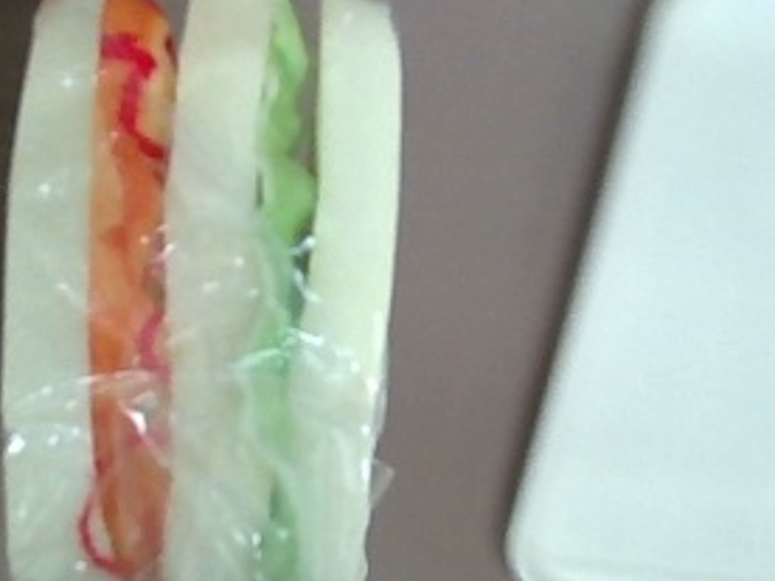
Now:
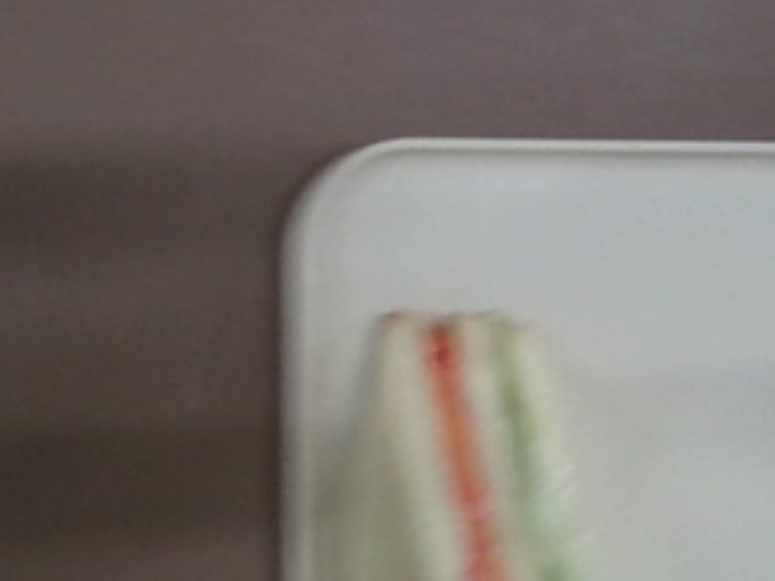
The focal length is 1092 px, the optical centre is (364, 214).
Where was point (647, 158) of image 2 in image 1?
out of view
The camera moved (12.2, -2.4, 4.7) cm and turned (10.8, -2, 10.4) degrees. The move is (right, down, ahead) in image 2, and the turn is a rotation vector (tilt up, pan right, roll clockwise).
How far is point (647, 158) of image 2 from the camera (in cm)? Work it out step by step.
Match in image 1: out of view, so can't triangulate
Depth ≈ 32.7 cm
